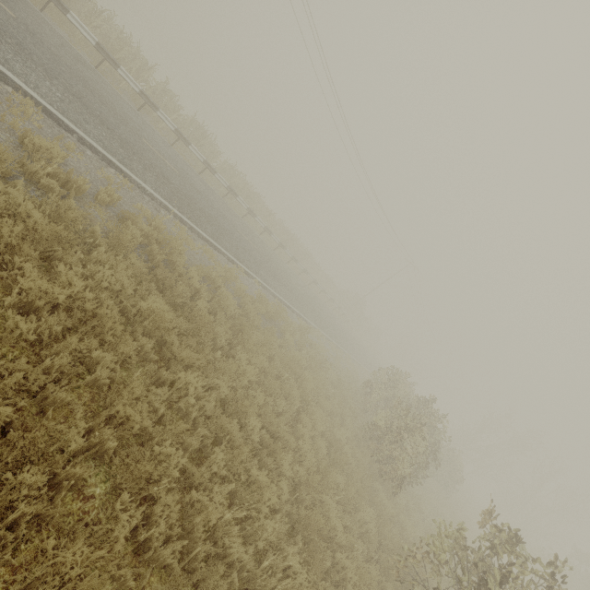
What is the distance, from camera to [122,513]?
3441 mm

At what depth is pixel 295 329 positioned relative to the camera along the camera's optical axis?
1355 cm

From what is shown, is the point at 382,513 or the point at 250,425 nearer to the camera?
the point at 250,425

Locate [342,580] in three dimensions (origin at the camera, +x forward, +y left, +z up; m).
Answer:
(5.82, -0.94, -5.63)

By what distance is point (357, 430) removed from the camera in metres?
12.3

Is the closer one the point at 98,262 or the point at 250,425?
the point at 98,262

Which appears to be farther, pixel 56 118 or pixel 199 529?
pixel 56 118

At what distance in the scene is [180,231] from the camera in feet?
31.0

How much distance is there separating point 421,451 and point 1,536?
40.8ft

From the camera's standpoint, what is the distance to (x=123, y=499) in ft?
11.2

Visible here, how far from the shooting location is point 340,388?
13.8 metres

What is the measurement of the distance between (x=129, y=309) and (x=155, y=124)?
1412 cm

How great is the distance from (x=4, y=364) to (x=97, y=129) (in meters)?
8.12

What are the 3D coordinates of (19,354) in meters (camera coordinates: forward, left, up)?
(3.63, 3.39, -0.73)

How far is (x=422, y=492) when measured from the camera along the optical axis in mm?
15453

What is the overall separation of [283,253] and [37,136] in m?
20.2

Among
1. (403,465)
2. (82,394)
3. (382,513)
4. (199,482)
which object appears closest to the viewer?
(82,394)

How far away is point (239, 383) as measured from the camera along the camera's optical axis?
698 cm

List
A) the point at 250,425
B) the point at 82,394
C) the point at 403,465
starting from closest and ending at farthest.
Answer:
the point at 82,394 < the point at 250,425 < the point at 403,465

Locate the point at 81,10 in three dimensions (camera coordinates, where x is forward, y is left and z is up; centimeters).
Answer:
(1522, 1101, 1467)
